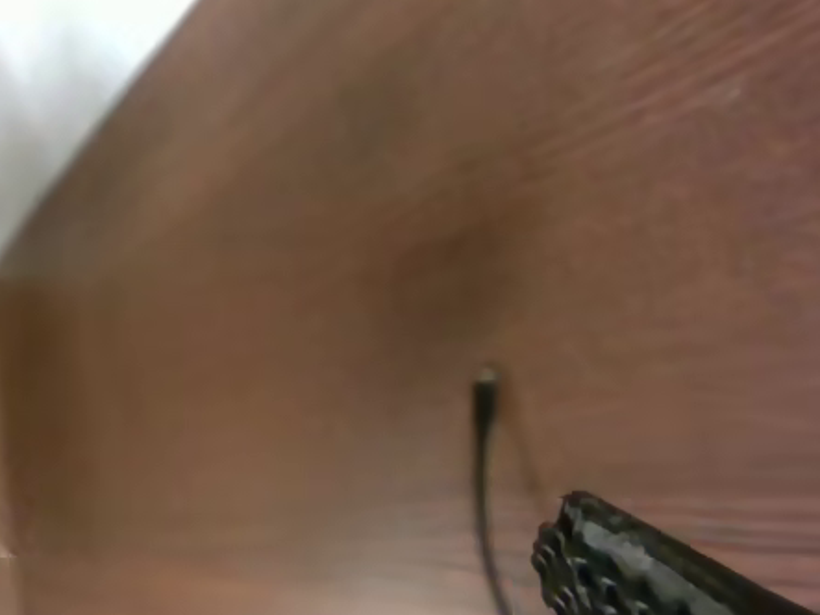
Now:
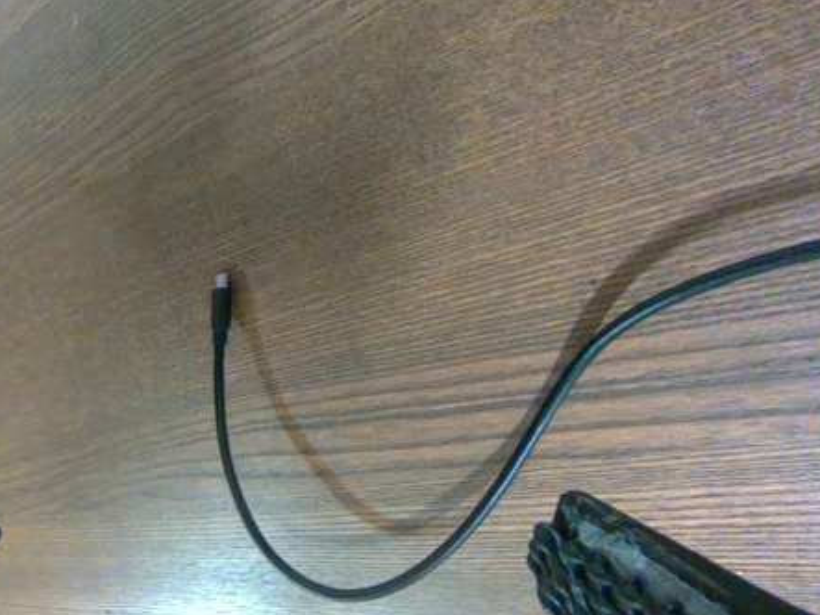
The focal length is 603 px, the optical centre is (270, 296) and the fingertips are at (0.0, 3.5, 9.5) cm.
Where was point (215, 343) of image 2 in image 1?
[475, 434]
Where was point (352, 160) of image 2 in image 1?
[649, 269]
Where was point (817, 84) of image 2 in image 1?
out of view
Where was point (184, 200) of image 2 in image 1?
[448, 296]
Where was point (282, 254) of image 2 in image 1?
[558, 354]
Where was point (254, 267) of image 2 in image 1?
[524, 364]
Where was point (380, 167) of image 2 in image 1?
[686, 279]
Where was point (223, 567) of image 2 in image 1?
out of view
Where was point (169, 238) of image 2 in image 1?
[429, 328]
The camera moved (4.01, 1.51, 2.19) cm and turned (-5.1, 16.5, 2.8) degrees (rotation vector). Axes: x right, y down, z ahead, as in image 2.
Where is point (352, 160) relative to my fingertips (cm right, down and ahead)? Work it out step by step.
Match in image 1: (649, 269)
Lens distortion: small
With the camera's turn undone = (649, 269) rotated by (5.1, -16.5, -2.8) degrees = (438, 209)
Shift in x = 438 - 352 = 86 px
Pixels from centre = 438 - 270 = 168 px
Depth = (focal length * move right - pixels from centre * move ahead) / shift = (603 * 4.01 - 168 * 2.19) / 86 = (2418.03 - 367.92) / 86 = 2050.11 / 86 = 23.8 cm
Right of the camera = (x - centre x) * depth / focal length = (352 - 270) * 23.8 / 603 = 3.2 cm
Down from the camera = (y - centre y) * depth / focal length = (160 - 296) * 23.8 / 603 = -5.4 cm
Offset = (right, down, depth) - fingertips = (3.2, -5.4, 23.8) - (0.0, 3.5, 9.5) = (3.2, -8.9, 14.3) cm
Between the fingers? no
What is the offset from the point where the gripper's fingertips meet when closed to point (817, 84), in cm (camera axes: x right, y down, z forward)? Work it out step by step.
Match in image 1: out of view, so can't triangulate
Estimated depth ~ 15.6 cm
Right of the camera ~ 14.3 cm
Down from the camera ~ -5.6 cm
Offset = (right, down, depth) - fingertips = (14.3, -5.6, 15.6) - (0.0, 3.5, 9.5) = (14.3, -9.1, 6.1) cm
Between the fingers? no
